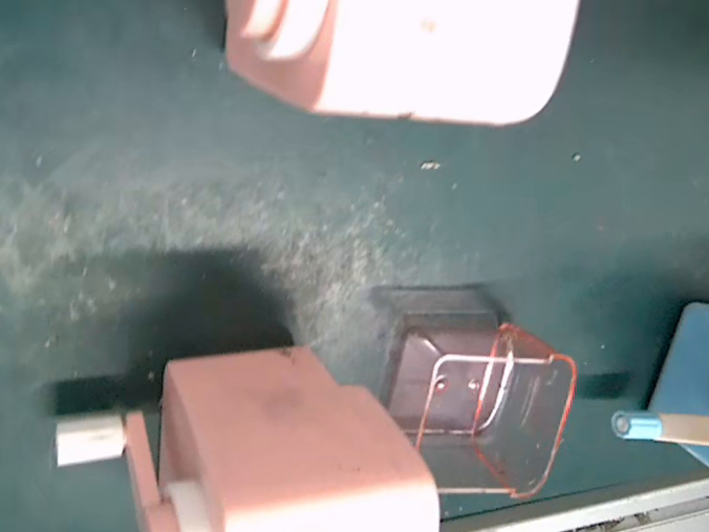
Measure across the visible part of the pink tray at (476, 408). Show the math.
Real size: about 7.1 cm
Opposite edges: (473, 492), (487, 326)
Size in the image = sqrt((487 - 473)^2 + (492 - 326)^2) = 167 px
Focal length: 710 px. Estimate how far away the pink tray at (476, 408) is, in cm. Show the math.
Depth = focal length * real size / size in the image = 710 * 7.1 / 167 = 30.2 cm
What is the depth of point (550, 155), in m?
0.263
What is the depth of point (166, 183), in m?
0.214
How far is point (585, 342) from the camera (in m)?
0.297
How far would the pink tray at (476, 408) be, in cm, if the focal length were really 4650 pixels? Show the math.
Depth = focal length * real size / size in the image = 4650 * 7.1 / 167 = 197.7 cm
